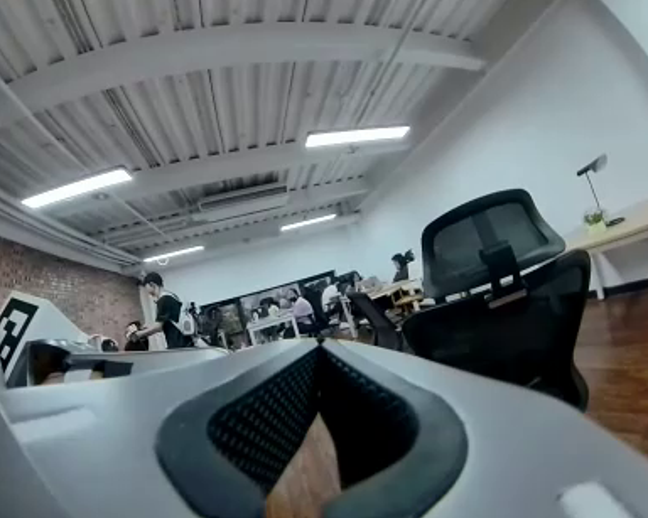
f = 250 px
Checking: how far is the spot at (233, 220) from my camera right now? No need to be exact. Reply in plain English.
Approximately 14 ft.

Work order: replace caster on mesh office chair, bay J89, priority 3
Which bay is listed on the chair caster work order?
Bay J89

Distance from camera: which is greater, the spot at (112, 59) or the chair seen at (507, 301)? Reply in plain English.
Farther: the spot at (112, 59)

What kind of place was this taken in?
It's an open-plan office or workspace with people at tables.

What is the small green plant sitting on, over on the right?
A light wood-topped table

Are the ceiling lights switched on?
Yes, they're on.

